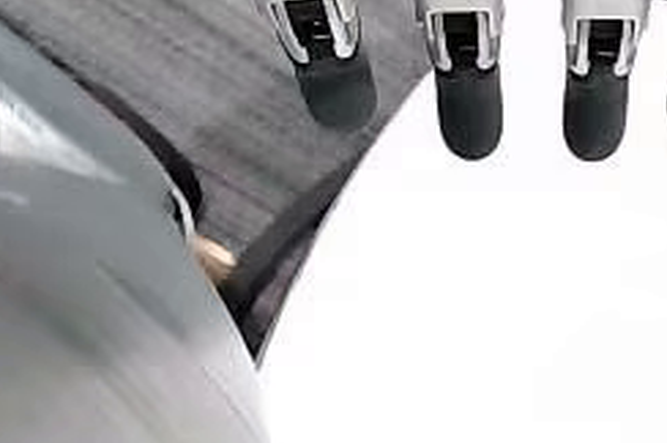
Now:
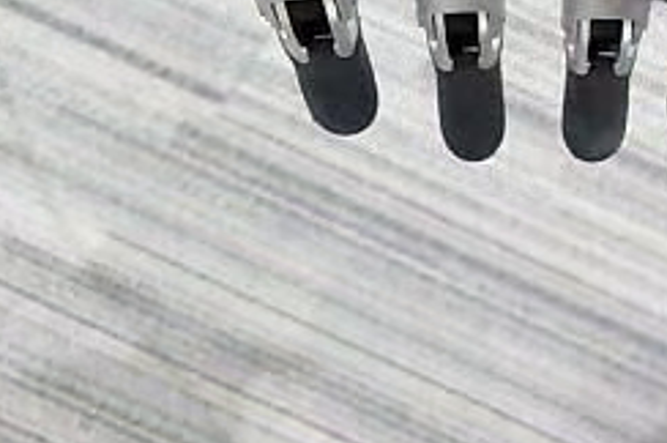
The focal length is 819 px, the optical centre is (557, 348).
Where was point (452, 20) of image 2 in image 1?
on the gripper
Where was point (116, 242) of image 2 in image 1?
out of view
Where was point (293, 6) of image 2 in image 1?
on the gripper
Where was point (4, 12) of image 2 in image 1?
out of view
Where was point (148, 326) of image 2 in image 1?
out of view
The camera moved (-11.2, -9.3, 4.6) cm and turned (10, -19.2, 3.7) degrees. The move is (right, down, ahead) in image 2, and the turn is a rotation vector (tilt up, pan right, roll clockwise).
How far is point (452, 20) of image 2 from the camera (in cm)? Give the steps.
In image 1: it moves with the camera, so can't triangulate
Depth ≈ 17.4 cm
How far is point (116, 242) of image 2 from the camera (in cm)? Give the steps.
In image 1: out of view, so can't triangulate
Depth ≈ 57.2 cm
